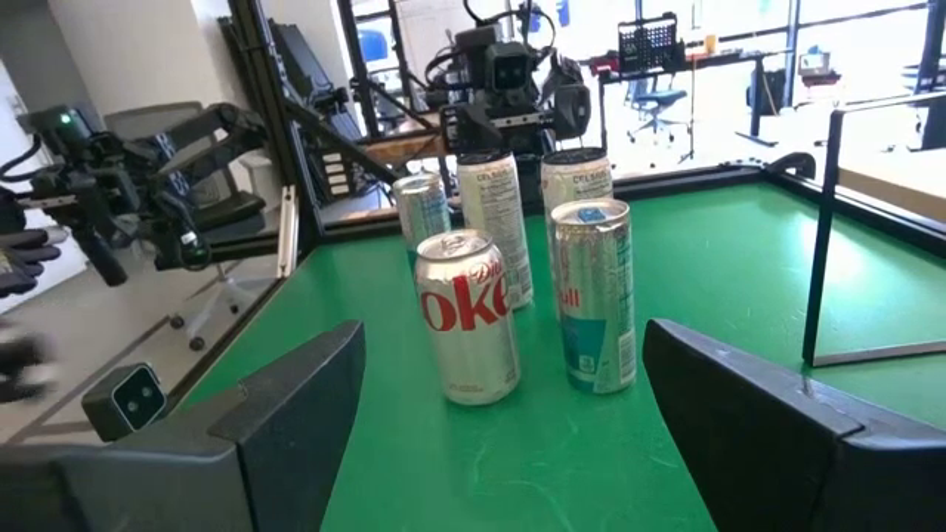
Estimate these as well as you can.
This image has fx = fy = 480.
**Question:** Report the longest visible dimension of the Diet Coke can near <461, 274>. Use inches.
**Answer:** It's about 5.2 in long.

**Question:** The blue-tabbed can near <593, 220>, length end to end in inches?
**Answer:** 5.6 in end to end.

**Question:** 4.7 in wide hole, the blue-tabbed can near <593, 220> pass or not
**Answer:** Yes

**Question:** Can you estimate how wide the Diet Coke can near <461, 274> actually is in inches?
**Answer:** Close to 2.3 in.

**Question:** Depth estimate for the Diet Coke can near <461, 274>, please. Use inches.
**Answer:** The Diet Coke can near <461, 274> sits about 12.9 in away.

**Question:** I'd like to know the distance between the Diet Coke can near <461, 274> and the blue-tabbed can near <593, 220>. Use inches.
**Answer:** roughly 3.7 in

